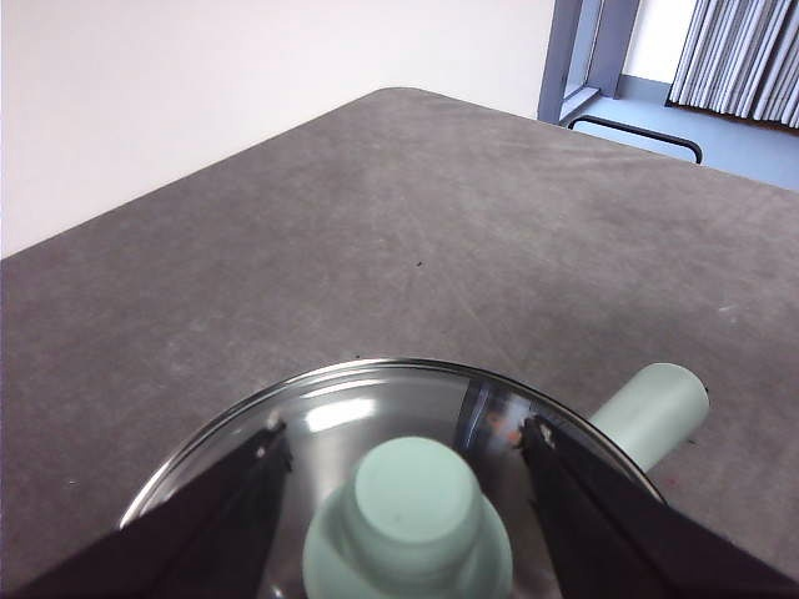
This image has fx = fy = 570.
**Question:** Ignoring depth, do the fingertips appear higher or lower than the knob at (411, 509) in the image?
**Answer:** Higher

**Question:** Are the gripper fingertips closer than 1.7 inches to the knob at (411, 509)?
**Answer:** Yes

